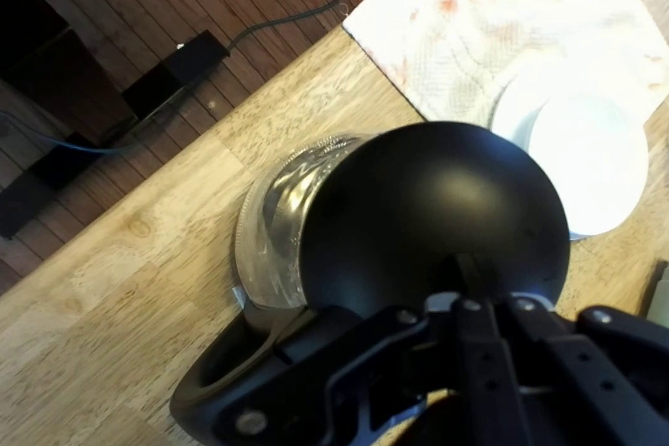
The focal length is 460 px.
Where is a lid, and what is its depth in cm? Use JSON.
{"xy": [586, 150], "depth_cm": 42.6}
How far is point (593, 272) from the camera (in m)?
0.488
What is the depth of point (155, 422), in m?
0.343
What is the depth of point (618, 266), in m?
0.500
